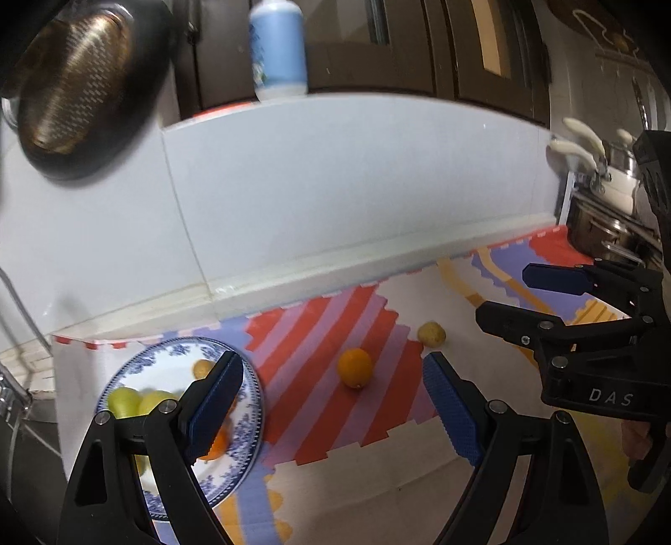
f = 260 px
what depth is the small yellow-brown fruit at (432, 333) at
Roughly 25 centimetres from the viewpoint.
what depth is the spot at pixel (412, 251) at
Roughly 34 centimetres from the viewpoint.
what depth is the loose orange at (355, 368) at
Roughly 22 centimetres from the viewpoint.
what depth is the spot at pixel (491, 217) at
Roughly 38 centimetres from the viewpoint.
